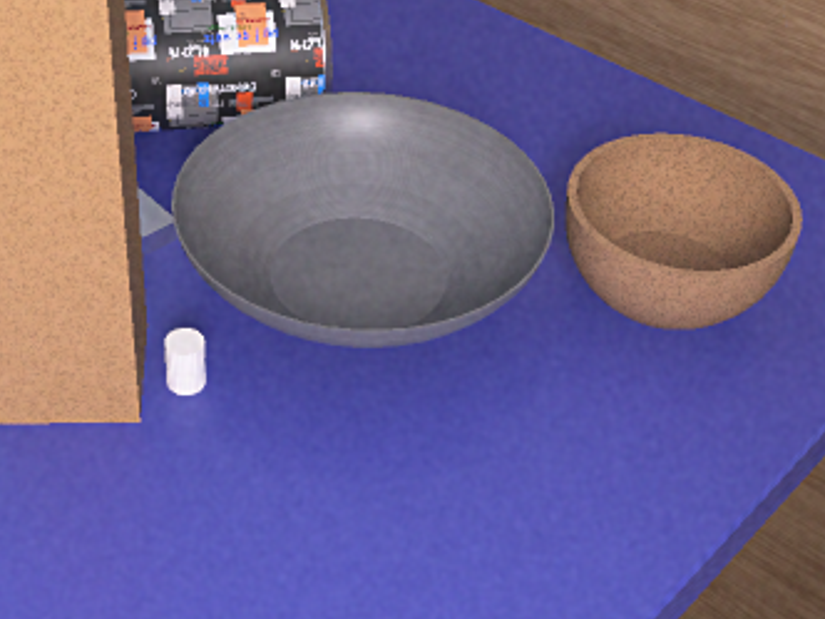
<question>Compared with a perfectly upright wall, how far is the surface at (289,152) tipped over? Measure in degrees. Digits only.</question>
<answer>45</answer>
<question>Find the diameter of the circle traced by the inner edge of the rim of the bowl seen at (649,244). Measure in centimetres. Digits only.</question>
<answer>9</answer>
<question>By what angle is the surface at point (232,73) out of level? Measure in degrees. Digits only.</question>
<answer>72</answer>
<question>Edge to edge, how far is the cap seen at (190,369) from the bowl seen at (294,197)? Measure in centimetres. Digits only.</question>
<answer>2</answer>
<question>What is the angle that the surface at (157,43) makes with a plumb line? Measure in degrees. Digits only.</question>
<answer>45</answer>
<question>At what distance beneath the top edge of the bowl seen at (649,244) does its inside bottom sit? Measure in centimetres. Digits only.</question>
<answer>4</answer>
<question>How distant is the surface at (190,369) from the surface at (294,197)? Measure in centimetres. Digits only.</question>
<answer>13</answer>
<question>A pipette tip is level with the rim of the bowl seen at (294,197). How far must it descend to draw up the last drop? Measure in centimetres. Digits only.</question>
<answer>4</answer>
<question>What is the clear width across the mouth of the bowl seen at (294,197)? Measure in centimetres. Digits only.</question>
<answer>17</answer>
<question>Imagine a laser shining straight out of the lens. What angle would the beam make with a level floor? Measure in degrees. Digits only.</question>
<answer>42</answer>
